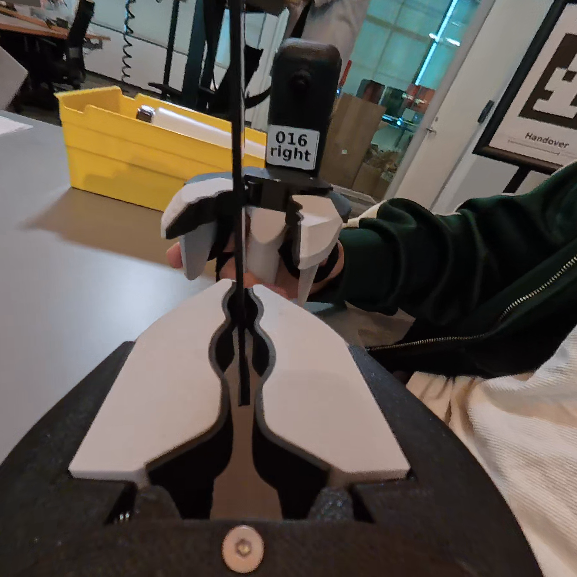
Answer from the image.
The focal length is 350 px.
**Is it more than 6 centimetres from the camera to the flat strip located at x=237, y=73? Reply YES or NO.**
YES

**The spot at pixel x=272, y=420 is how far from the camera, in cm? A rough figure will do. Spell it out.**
seven centimetres

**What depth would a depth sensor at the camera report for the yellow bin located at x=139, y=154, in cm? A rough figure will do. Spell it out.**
forty-one centimetres

